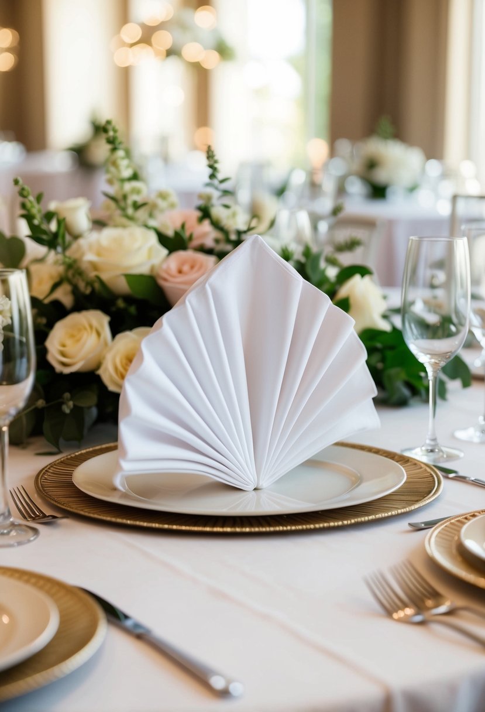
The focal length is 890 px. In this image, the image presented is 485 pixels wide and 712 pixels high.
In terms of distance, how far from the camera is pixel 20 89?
1191 centimetres

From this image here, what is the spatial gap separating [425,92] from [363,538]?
24.1ft

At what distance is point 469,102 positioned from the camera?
288 inches

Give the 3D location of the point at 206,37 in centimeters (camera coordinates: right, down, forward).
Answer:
(-29, -258, 718)

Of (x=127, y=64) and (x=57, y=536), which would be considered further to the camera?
(x=127, y=64)

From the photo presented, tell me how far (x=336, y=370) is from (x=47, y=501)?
365 millimetres

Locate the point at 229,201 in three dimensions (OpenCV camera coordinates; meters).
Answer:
(-0.02, -0.29, 1.67)

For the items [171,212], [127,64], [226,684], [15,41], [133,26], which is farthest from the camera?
[15,41]

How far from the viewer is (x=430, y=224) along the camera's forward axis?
4.76 metres

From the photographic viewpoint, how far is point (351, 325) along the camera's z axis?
1.02m

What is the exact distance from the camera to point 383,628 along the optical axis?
71 centimetres

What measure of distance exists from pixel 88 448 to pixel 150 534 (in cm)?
31

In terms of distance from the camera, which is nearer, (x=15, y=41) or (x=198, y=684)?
(x=198, y=684)

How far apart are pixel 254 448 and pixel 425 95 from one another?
726 centimetres

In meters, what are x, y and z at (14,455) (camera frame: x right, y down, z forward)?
(-0.31, 0.14, 1.23)

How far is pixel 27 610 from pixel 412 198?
5400mm

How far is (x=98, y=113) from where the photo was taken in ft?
34.2

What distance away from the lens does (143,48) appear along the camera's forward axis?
7.45m

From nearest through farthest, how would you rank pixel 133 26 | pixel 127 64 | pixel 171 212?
pixel 171 212
pixel 133 26
pixel 127 64

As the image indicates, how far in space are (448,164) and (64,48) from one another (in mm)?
6319

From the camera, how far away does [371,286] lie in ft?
4.76

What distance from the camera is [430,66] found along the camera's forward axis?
762 cm

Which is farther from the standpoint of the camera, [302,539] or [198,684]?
[302,539]
